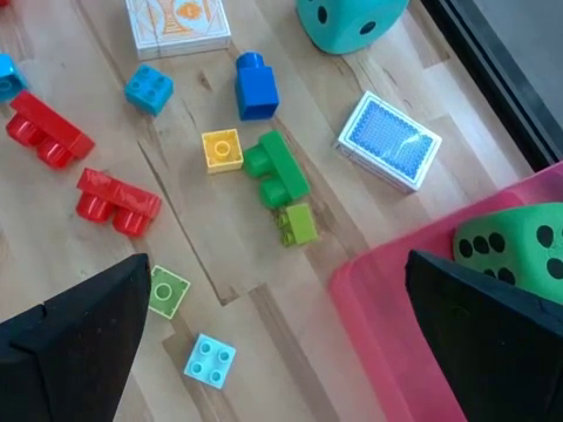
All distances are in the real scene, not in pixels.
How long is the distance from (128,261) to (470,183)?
1.290 feet

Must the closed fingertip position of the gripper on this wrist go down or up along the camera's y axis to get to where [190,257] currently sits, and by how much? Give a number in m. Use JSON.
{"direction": "down", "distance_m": 0.023}

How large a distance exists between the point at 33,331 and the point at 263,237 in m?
0.288

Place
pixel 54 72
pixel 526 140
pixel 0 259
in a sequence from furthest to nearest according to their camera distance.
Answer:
1. pixel 526 140
2. pixel 54 72
3. pixel 0 259

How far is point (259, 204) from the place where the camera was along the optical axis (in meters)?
0.353

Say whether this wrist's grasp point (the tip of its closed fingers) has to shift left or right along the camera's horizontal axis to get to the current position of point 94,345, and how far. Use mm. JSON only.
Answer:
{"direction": "left", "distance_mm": 38}

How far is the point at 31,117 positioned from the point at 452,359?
1.095 feet

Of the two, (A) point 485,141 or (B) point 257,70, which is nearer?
(B) point 257,70

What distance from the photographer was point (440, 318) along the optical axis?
0.095 meters

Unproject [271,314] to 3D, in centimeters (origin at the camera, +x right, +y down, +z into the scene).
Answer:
(-0.9, 9.0, 33.3)

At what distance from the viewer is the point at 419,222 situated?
1.266ft

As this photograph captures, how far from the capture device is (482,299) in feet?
0.265

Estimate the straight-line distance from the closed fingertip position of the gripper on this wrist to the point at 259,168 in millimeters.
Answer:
235

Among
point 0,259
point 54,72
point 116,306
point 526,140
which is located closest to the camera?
point 116,306

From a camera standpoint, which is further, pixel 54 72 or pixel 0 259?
pixel 54 72

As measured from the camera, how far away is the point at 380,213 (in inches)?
14.90

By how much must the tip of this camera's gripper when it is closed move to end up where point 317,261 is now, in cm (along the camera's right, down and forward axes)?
(3.0, 2.9, 24.4)

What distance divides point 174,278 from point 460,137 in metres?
0.327

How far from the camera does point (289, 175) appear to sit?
0.333m

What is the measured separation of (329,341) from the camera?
34.0 cm

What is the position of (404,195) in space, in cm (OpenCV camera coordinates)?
(12.0, -1.6, 38.9)

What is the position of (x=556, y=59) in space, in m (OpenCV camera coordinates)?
(1.140, -0.633, 1.669)

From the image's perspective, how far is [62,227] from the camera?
30.9 cm

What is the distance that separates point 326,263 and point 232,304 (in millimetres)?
93

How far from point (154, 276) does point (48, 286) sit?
0.290ft

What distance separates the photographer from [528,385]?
2.80 inches

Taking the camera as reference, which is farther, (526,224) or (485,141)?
(485,141)
